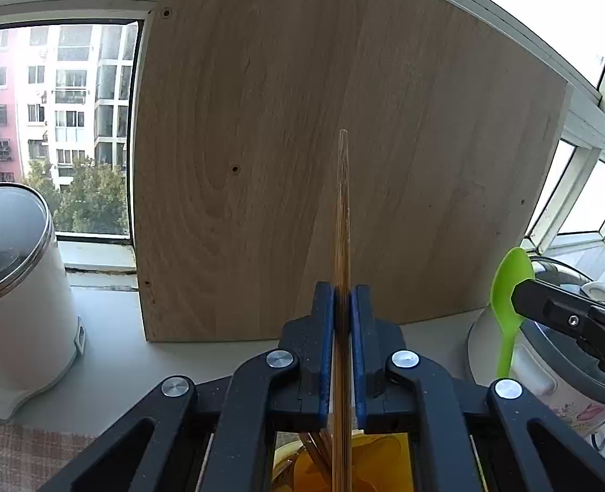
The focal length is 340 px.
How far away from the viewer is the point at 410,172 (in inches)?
13.00

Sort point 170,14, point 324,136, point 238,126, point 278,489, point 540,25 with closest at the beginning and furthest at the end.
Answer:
point 278,489 → point 170,14 → point 238,126 → point 324,136 → point 540,25

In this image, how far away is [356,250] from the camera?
1.188ft

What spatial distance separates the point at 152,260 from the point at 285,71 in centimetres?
20.7

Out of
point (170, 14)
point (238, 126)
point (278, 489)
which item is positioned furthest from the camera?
point (238, 126)

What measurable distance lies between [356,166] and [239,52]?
0.495ft

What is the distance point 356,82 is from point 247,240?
176 millimetres

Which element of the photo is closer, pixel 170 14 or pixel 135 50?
pixel 170 14

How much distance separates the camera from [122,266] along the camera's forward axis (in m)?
0.397

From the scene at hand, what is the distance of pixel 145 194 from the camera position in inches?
10.36

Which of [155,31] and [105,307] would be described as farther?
[105,307]

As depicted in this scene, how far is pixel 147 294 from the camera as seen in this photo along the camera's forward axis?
313 mm

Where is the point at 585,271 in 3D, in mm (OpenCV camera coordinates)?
(895, 114, 790)

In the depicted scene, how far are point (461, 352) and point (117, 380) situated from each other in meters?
0.449

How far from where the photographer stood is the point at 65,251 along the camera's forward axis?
14.77 inches

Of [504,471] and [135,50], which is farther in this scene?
[135,50]

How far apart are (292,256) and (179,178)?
0.138 m

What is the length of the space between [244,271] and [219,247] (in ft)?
0.124

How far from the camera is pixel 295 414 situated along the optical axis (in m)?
0.071

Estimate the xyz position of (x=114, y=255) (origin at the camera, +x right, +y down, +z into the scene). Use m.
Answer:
(-0.253, 0.019, 0.401)

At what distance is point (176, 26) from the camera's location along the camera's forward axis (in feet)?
0.659

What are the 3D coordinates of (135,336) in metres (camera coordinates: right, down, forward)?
(-0.194, 0.108, 0.344)

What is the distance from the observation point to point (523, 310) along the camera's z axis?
0.137 m
